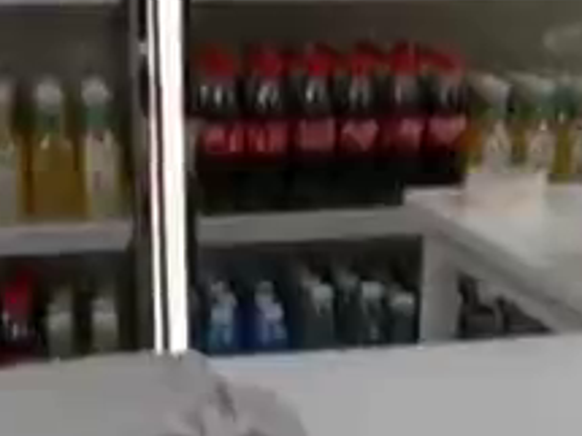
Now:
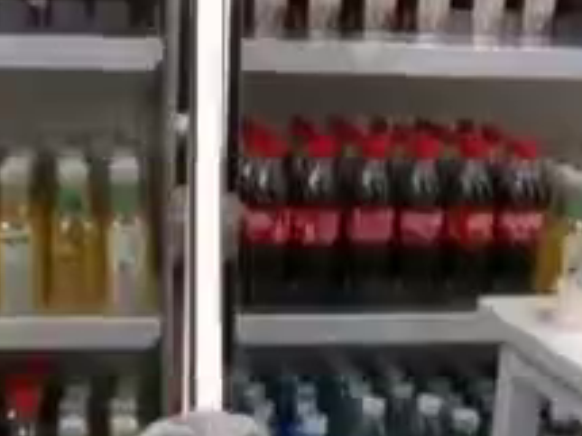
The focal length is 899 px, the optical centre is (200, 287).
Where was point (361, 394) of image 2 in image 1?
[312, 284]
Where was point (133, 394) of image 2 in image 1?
[112, 293]
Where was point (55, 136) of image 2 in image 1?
[32, 66]
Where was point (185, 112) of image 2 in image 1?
[145, 39]
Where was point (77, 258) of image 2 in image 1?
[56, 173]
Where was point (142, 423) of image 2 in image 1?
[122, 326]
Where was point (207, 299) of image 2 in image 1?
[173, 208]
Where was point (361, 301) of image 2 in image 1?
[308, 202]
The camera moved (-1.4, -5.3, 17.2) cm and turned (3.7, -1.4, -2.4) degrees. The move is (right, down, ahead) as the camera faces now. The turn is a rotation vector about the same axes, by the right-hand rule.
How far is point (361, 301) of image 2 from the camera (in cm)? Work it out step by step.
Same point in image 1: (308, 202)
Lens distortion: small
Without the rotation = (308, 202) rotated by (-3.7, 1.4, 2.4) degrees = (332, 265)
Parallax in y = 265 - 301 = -36 px
Pixels from centre = 265 - 287 = -22 px
Depth = (focal length * move down - pixels from centre * move ahead) / parallax = (899 * (-5.3) - (-22) * 17.2) / (-36) = (-4764.7 - (-378.4)) / (-36) = -4386.3 / (-36) = 121.8 cm
